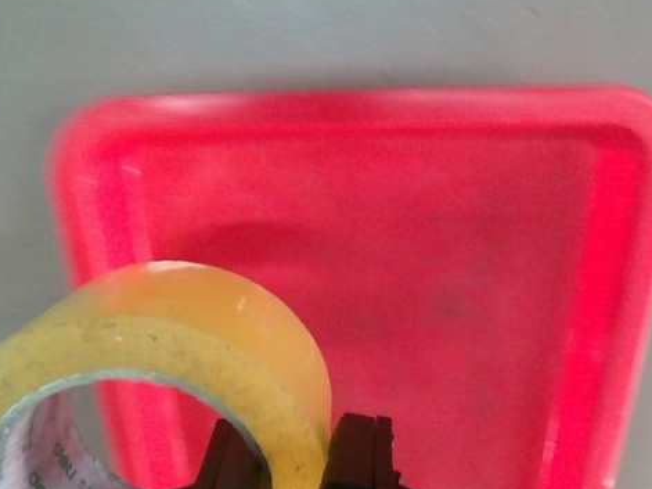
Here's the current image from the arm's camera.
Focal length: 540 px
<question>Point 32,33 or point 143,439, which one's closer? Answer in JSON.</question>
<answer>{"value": "point 32,33"}</answer>
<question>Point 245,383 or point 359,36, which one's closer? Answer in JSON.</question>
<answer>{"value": "point 245,383"}</answer>
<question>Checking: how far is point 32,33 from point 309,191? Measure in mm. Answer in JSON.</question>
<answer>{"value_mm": 139}</answer>
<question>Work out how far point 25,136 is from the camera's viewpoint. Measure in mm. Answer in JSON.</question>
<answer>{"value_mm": 253}</answer>
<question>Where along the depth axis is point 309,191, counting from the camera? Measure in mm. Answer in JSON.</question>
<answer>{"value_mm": 260}</answer>
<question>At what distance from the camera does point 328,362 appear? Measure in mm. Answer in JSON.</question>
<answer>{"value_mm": 290}</answer>
